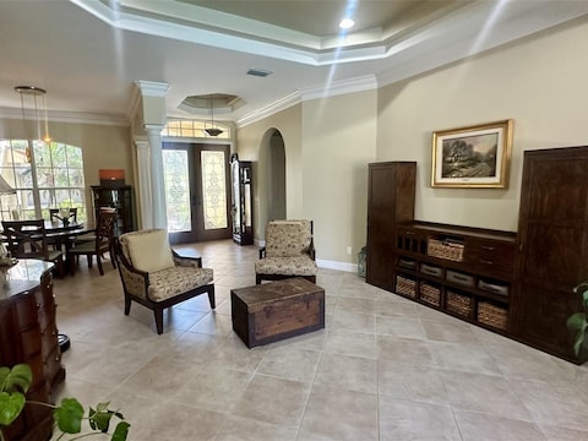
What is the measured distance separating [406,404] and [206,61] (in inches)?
155

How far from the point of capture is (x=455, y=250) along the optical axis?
360 cm

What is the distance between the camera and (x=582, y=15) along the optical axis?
2.87m

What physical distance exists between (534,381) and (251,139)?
20.3 feet

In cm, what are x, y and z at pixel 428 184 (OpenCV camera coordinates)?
(171, -46, 431)

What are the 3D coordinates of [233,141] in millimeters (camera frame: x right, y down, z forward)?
(-1486, -1910, 7808)

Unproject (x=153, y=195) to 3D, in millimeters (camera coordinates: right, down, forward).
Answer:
(-2052, -367, 4634)

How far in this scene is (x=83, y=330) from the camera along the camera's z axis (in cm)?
322

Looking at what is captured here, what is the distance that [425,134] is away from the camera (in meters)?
4.28

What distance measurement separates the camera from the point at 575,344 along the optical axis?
2717 millimetres

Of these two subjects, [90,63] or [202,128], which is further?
[202,128]

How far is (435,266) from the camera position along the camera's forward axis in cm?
381

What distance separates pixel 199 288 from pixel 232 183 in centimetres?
465

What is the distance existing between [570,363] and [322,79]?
4.17 meters

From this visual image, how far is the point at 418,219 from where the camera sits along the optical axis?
4480 mm

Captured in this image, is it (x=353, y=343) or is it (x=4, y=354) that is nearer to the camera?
(x=4, y=354)

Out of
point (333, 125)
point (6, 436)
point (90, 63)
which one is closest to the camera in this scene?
point (6, 436)

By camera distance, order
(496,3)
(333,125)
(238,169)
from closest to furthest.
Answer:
(496,3) < (333,125) < (238,169)

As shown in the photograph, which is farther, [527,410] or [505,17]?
[505,17]

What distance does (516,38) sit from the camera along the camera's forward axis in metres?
3.31

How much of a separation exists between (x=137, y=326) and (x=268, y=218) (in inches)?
167

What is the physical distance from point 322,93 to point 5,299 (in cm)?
466

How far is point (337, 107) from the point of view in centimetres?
508
